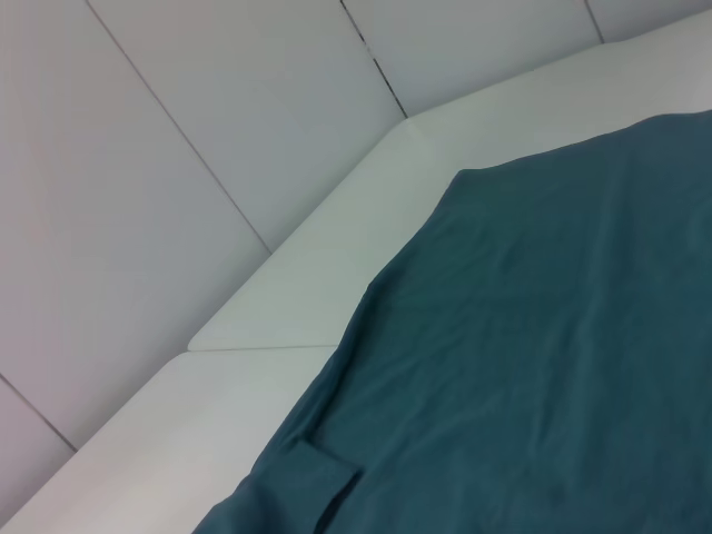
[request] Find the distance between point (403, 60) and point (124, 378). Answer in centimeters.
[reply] Roughly 66.4 centimeters.
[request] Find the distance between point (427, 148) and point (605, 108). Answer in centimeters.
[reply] Roughly 30.0 centimeters.
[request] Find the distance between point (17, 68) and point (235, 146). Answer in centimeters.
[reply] Roughly 29.9 centimeters.
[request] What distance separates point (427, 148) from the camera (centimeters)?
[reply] Its depth is about 99.1 centimeters.
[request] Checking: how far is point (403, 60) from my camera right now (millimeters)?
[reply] 1125 millimeters from the camera.
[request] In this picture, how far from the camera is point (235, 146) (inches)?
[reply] The depth is 39.6 inches.
